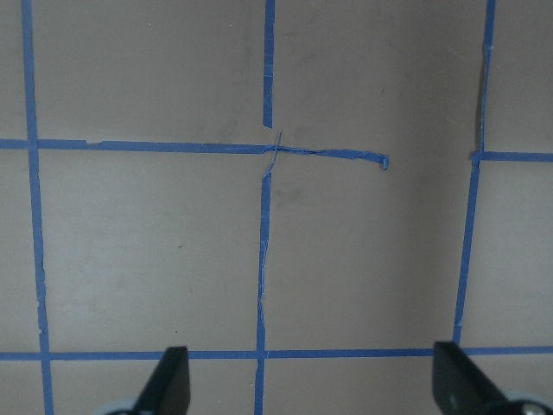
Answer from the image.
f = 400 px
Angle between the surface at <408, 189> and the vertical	90 degrees
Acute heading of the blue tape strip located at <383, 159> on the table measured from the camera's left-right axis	3 degrees
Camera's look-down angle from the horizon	79 degrees
